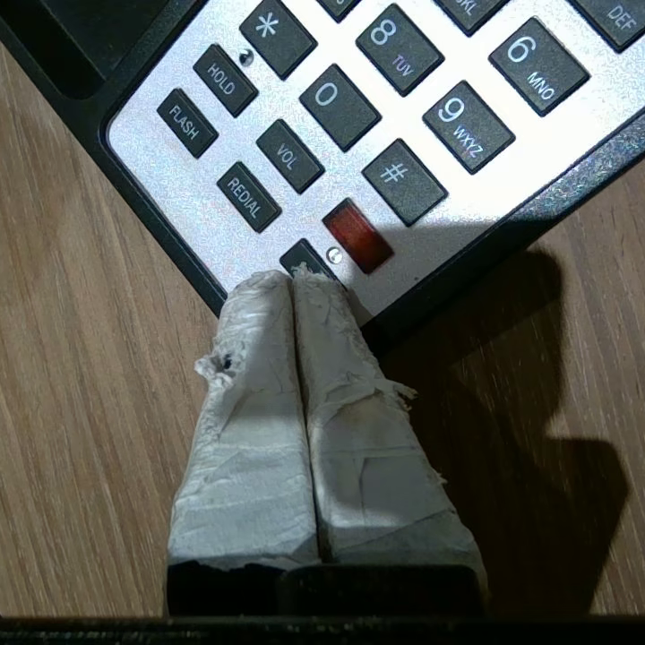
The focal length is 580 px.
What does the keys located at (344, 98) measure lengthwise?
0.015 m

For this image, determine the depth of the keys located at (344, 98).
0.115 m

